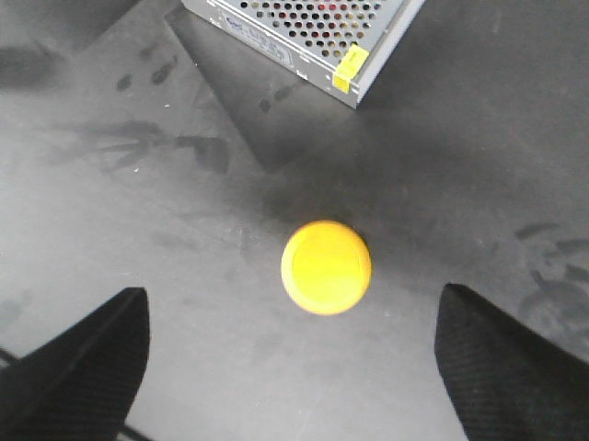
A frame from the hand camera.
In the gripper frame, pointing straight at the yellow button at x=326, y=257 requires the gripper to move down.
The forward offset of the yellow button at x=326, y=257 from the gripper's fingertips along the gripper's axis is 3.0in.
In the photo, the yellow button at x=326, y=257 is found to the right of the gripper.
